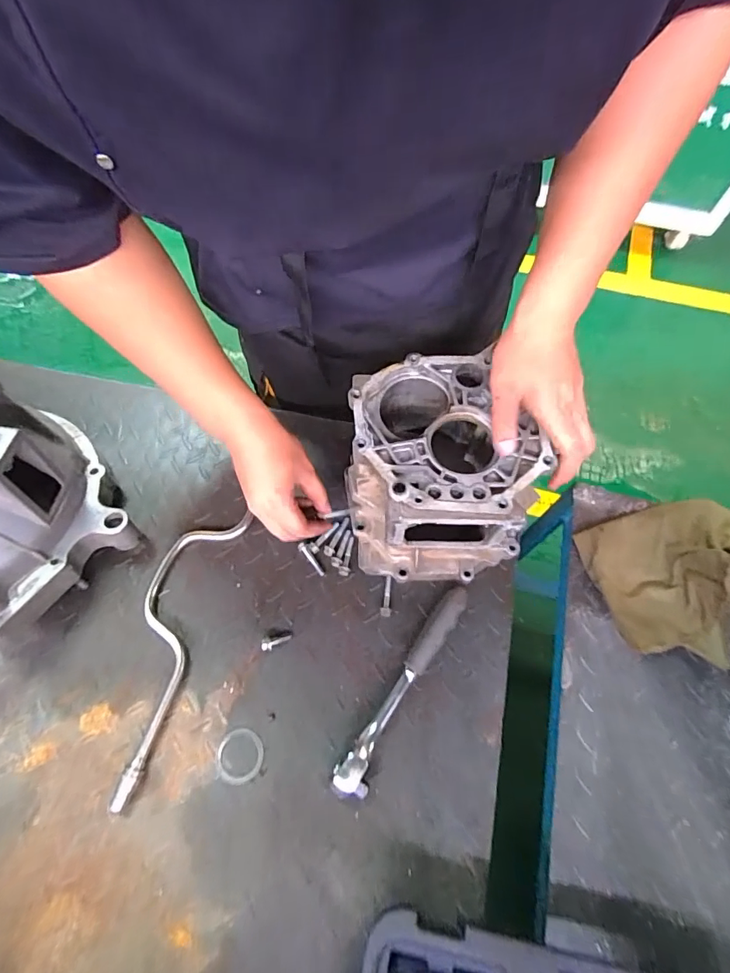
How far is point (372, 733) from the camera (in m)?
0.47
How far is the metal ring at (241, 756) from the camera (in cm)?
48.4
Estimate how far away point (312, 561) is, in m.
0.56
